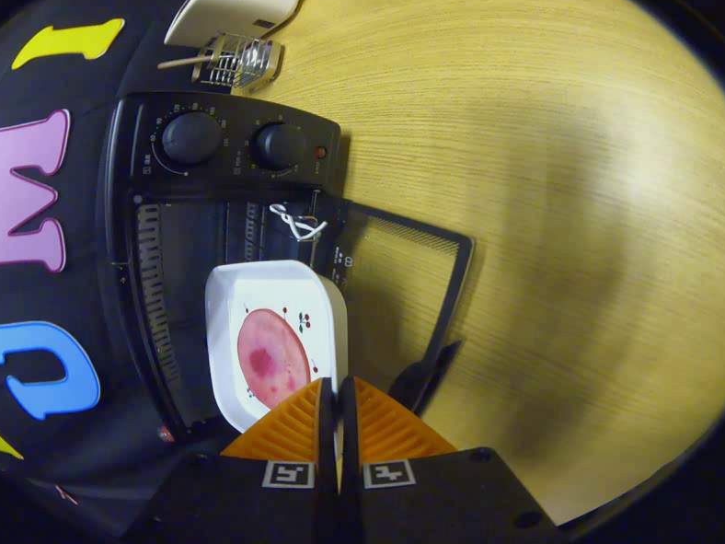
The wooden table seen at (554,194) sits 0.141 metres from the camera.
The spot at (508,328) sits 0.173 metres from the camera.
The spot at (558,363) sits 0.150 metres from the camera.
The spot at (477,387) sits 0.191 metres from the camera.
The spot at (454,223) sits 0.190 metres from the camera.
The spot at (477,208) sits 0.177 metres from the camera.
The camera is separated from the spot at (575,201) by 0.133 metres.
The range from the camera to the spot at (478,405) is 0.190 metres.
